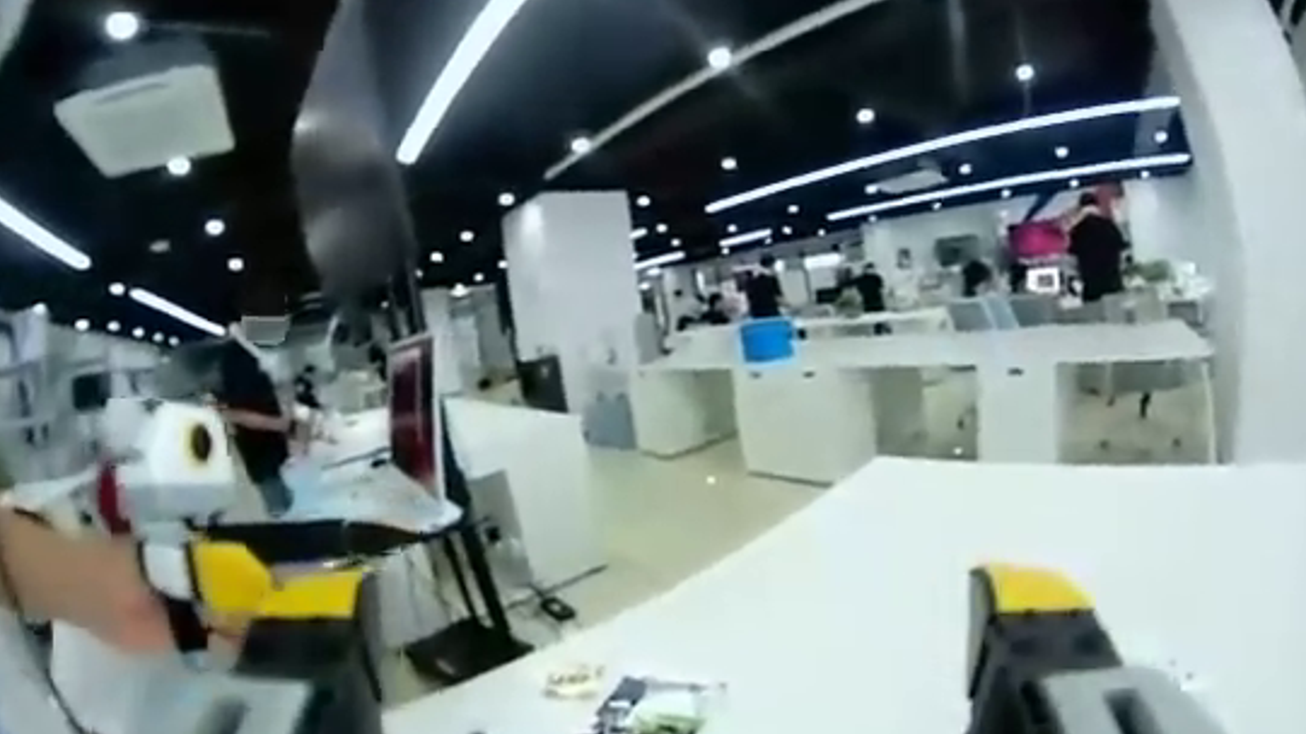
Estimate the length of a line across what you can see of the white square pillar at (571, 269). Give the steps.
Physical span: about 211.9 cm
Opposite edges: (563, 191), (586, 405)
Span in the image = sqrt((586 - 563)^2 + (405 - 191)^2) = 215 px
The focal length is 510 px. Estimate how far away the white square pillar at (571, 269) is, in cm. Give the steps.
Distance = focal length * physical span / span in the image = 510 * 211.9 / 215 = 502.6 cm
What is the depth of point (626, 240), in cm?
511.4
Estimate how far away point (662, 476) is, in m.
3.419
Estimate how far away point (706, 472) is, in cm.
340.9
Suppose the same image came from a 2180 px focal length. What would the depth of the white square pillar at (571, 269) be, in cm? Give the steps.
Distance = focal length * physical span / span in the image = 2180 * 211.9 / 215 = 2148.6 cm
